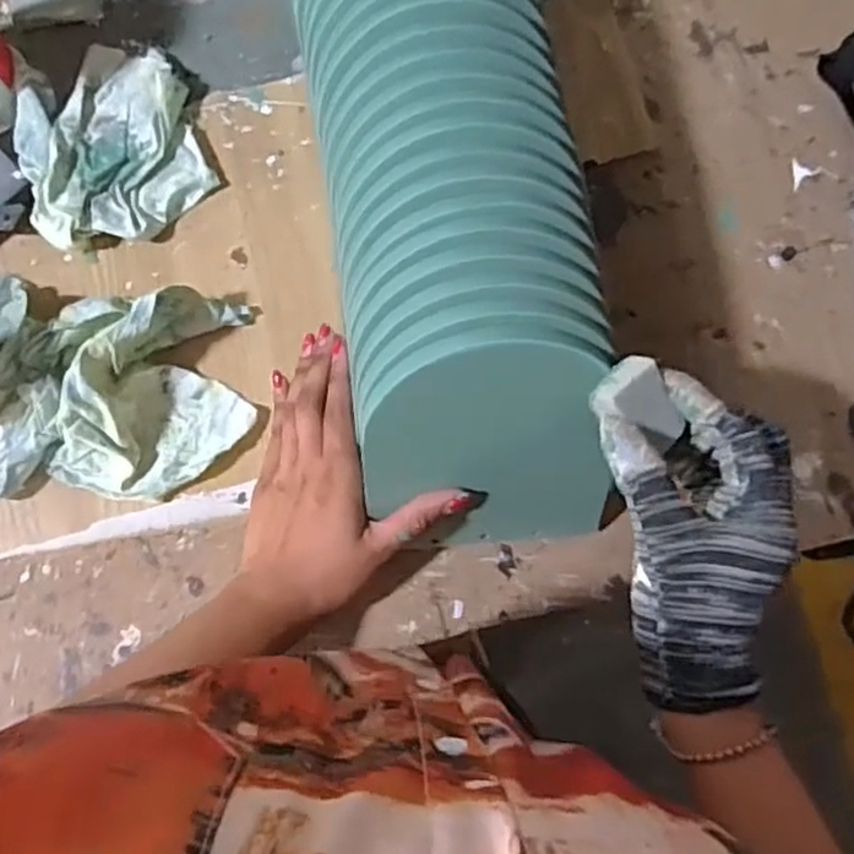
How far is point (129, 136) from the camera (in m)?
0.54
